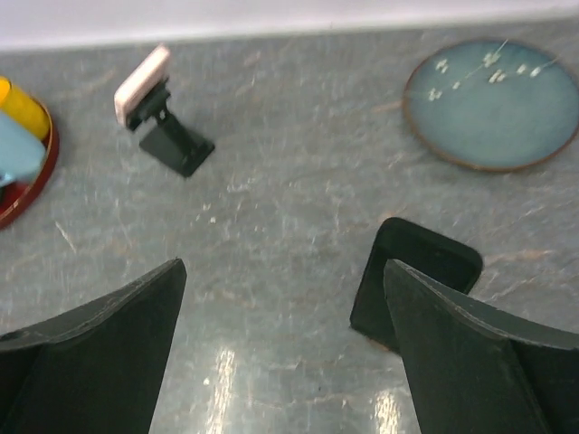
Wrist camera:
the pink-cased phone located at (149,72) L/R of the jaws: Left.
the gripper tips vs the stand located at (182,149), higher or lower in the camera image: Lower.
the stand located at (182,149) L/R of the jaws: Left.
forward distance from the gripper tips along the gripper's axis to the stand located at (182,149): 315 millimetres.
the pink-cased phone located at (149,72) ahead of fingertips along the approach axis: 253 millimetres.
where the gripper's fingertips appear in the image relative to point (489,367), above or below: Above.
